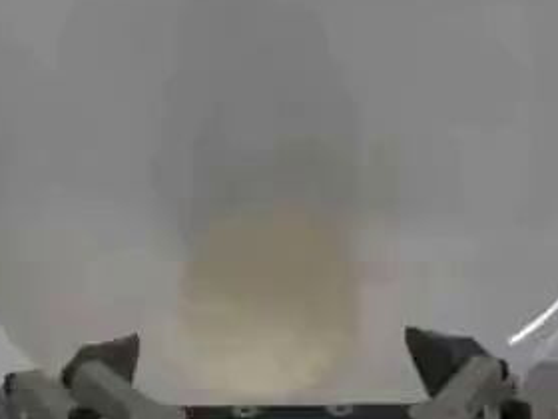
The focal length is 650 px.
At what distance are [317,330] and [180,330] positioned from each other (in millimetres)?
63

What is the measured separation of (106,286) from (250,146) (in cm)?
8.5

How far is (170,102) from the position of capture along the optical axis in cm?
26.6

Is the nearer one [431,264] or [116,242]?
[116,242]

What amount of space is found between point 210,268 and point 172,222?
26mm

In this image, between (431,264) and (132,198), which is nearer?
(132,198)

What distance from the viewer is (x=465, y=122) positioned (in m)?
0.302

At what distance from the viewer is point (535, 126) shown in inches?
12.15

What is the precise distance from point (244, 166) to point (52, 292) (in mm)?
95

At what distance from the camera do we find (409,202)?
0.302 m

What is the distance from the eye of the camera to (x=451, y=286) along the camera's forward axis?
0.314m

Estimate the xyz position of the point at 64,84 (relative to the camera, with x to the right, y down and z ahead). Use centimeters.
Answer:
(-8.5, -4.9, 25.2)

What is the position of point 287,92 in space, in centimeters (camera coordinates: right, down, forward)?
(0.3, -5.0, 28.0)

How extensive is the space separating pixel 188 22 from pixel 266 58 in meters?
0.036

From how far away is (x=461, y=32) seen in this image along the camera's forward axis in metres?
0.294

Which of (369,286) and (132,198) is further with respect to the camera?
(369,286)

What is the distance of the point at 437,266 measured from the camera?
310 millimetres

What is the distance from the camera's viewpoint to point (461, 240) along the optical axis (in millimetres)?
311

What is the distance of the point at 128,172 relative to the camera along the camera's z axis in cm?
26.6

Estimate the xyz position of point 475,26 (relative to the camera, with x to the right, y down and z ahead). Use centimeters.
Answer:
(8.8, -8.2, 29.5)

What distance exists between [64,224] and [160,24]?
0.295 ft
